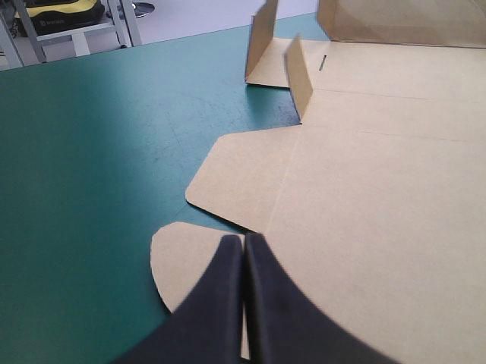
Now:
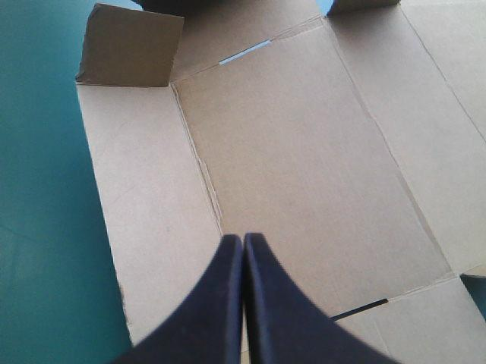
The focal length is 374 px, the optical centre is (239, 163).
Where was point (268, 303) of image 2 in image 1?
on the gripper
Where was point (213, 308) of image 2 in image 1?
on the gripper
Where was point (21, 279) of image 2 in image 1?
[22, 293]
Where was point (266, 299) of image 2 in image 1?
on the gripper
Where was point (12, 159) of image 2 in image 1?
[32, 181]
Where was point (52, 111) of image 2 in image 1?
[79, 141]
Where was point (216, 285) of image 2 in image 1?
on the gripper
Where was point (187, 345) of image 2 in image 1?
on the gripper
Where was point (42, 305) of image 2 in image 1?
[42, 321]
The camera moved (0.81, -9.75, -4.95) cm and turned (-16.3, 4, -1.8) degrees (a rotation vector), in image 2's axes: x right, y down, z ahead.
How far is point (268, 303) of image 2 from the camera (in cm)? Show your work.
In image 1: it moves with the camera, so can't triangulate
Depth by eye: about 7.8 cm
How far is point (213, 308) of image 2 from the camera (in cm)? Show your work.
In image 1: it moves with the camera, so can't triangulate
Depth by eye: about 7.7 cm
